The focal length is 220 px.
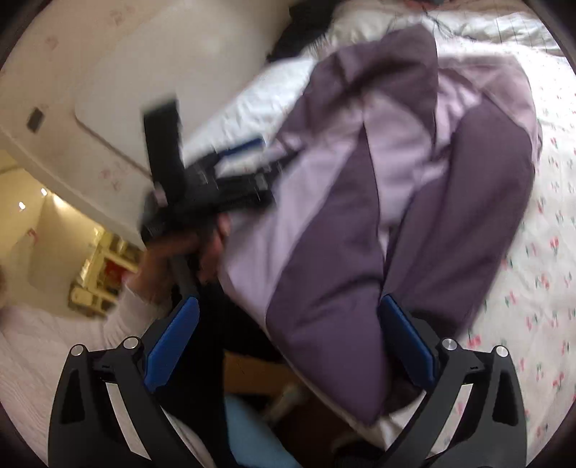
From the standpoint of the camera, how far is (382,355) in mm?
93

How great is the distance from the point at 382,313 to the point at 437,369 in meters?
0.049

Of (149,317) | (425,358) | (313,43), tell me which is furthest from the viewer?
(313,43)

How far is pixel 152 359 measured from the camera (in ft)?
0.193

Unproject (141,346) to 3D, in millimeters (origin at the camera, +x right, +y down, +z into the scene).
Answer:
(-54, 41, 61)

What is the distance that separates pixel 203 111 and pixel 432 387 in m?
0.887

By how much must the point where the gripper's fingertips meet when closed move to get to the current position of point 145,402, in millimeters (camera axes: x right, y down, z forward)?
(-40, 9, -91)

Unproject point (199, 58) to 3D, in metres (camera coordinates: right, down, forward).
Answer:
(-0.325, -0.644, 0.579)

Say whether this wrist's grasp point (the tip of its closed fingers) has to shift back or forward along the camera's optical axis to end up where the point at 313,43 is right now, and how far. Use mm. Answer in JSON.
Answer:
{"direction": "forward", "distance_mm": 434}

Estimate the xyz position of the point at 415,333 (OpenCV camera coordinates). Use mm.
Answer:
(51, 39, 73)

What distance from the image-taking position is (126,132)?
530mm

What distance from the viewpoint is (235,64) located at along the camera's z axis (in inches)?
26.08

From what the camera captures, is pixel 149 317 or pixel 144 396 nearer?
pixel 144 396

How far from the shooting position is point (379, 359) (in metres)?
0.092

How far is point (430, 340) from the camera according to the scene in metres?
0.067

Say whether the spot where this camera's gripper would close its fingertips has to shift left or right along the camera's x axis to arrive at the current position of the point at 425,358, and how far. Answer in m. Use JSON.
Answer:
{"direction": "right", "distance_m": 0.048}

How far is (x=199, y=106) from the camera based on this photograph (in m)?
0.671

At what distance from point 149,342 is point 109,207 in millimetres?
745

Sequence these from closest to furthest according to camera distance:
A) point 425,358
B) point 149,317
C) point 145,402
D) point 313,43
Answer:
1. point 145,402
2. point 425,358
3. point 149,317
4. point 313,43

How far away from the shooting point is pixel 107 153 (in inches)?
19.98

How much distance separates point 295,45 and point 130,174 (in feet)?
2.362

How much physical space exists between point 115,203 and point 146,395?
76.5 cm

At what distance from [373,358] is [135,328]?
0.651ft

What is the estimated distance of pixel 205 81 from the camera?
0.639 meters

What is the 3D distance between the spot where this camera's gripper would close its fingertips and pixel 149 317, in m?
0.142

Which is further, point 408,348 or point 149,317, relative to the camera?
point 149,317
